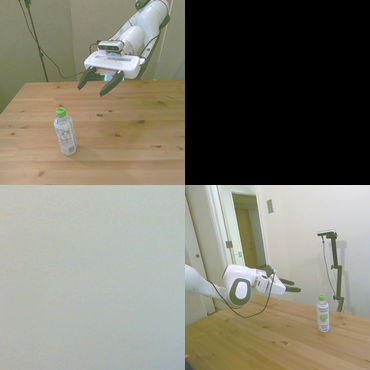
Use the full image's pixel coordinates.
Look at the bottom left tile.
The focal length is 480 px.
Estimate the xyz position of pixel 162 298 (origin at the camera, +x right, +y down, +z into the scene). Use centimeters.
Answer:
(12.2, 3.6, 84.3)

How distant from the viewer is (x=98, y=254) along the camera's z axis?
758mm

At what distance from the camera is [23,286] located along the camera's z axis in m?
0.689

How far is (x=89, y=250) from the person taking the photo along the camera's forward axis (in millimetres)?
746

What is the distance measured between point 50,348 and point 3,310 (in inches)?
3.76

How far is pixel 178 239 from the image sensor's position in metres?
0.851

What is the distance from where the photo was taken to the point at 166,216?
0.830 metres

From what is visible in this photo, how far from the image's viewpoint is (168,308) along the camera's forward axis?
33.66 inches

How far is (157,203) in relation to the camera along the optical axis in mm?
816

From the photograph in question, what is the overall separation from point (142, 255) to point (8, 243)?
24.0 cm

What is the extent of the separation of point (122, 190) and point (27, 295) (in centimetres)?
22.6

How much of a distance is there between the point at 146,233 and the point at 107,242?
0.268ft

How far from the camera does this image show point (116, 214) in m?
0.770

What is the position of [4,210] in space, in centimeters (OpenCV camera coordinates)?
(-11.6, -8.7, 66.3)

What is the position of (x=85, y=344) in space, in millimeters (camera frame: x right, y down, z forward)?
(-12, 106, 757)

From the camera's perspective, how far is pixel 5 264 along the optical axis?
0.670m

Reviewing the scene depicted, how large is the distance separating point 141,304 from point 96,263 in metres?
0.118

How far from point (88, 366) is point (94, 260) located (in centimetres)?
16.8
